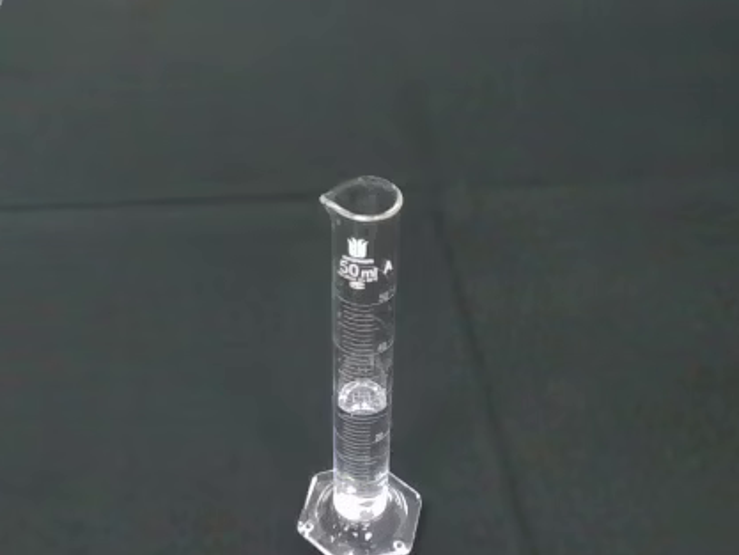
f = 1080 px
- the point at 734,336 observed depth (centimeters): 63.6
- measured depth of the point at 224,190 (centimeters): 73.4
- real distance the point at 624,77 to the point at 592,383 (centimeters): 34.0
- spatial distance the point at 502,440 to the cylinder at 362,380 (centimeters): 14.3
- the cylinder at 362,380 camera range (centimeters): 45.6
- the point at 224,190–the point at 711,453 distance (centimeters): 35.4
